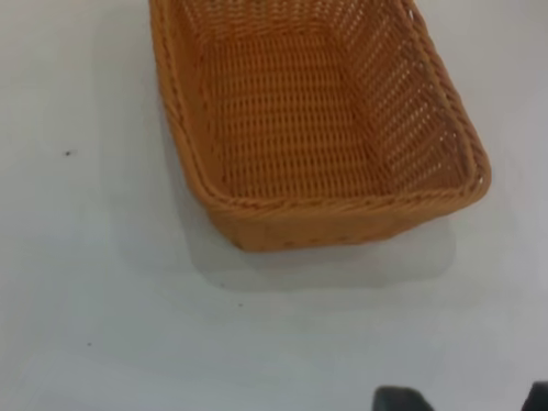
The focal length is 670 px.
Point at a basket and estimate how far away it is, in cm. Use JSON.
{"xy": [330, 203], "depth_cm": 40.1}
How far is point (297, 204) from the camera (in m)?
0.398
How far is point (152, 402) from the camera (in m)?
0.430
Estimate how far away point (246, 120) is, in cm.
55.0
